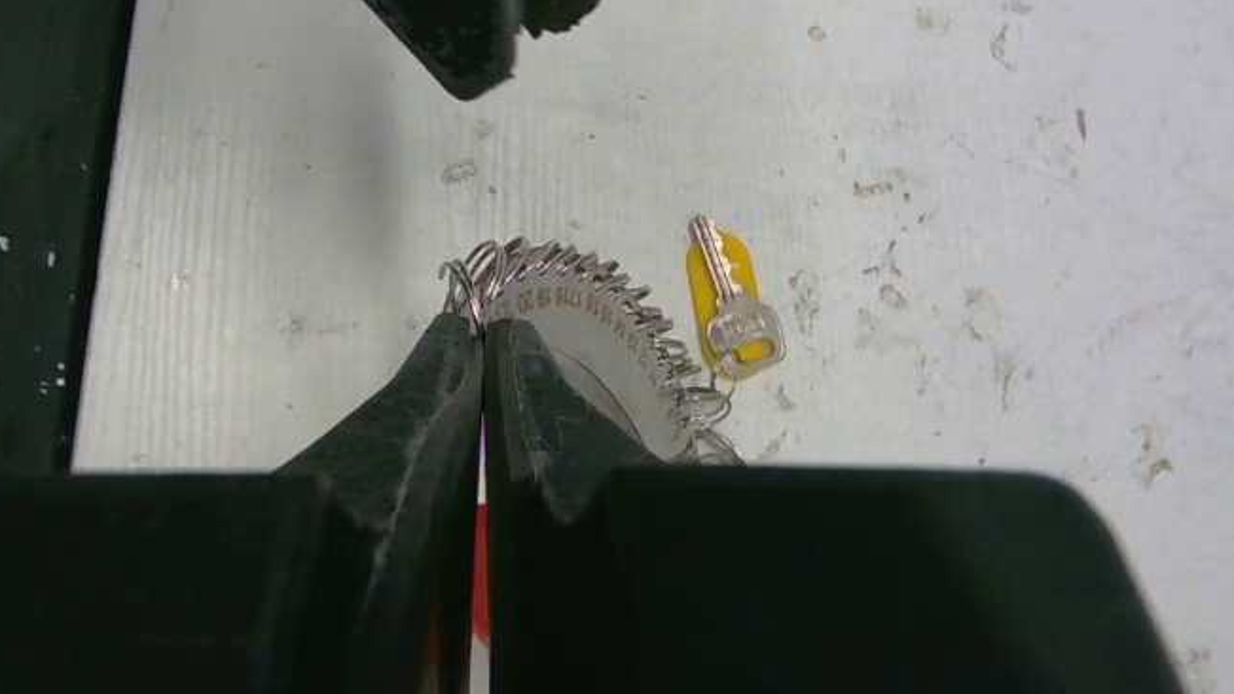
Actual length of the yellow-headed key, please.
Answer: approximately 4.8cm
How wide is the yellow-headed key from the gripper's point of view?
Answer: approximately 2.2cm
Estimate how far from the lens the yellow-headed key is.
Answer: approximately 26.9cm
